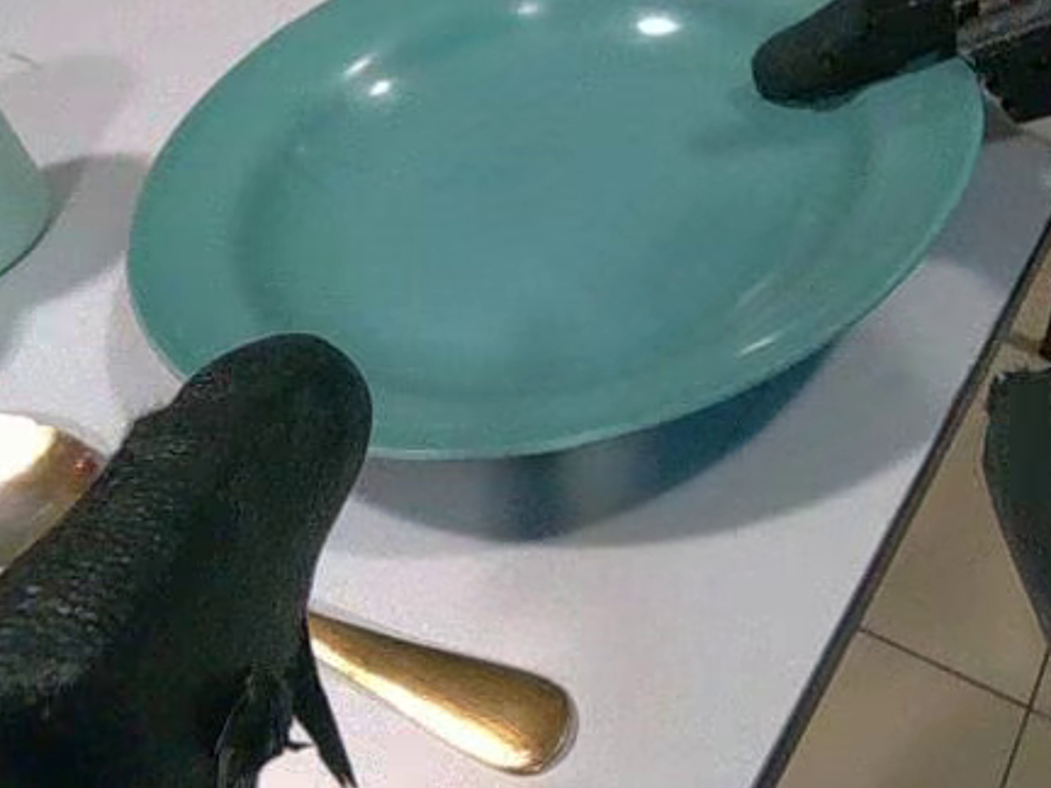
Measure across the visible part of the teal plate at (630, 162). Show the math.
True size ≈ 21.6 cm
Opposite edges: (134, 305), (962, 68)
Size in pixels = √((962 - 134)² + (305 - 68)²) = 861 px
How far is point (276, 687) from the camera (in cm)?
7.8
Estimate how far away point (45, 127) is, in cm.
38.4
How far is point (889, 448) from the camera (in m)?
0.217
